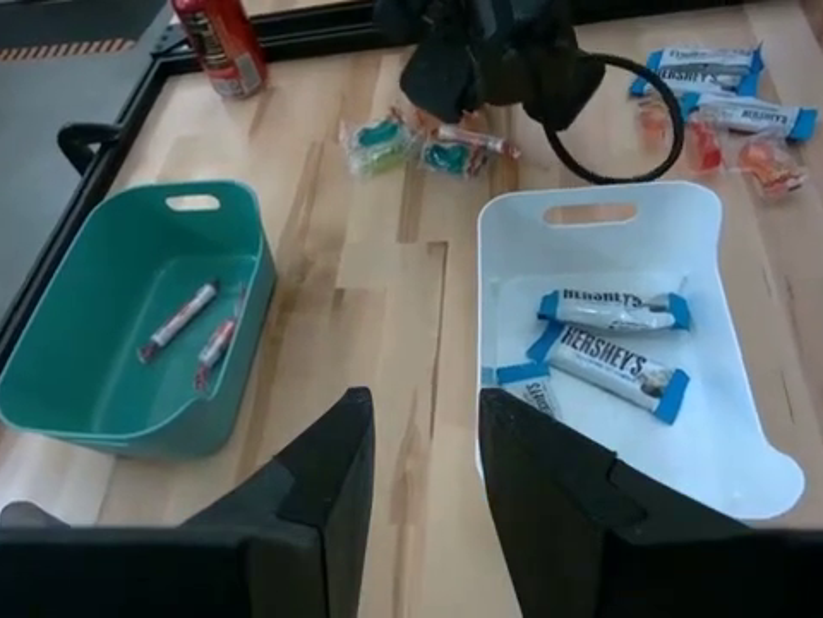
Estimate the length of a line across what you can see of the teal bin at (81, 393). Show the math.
Actual span: about 15.4 cm
Edge pixels: (51, 284), (257, 342)
Apparent span = sqrt((257 - 51)^2 + (342 - 284)^2) = 214 px
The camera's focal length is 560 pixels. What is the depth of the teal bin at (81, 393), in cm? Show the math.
Distance = focal length * actual span / apparent span = 560 * 15.4 / 214 = 40.3 cm
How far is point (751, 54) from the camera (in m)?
0.473
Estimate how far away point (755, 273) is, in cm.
37.3
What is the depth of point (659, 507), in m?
0.062
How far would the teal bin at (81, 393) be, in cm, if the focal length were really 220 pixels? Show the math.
Distance = focal length * actual span / apparent span = 220 * 15.4 / 214 = 15.8 cm
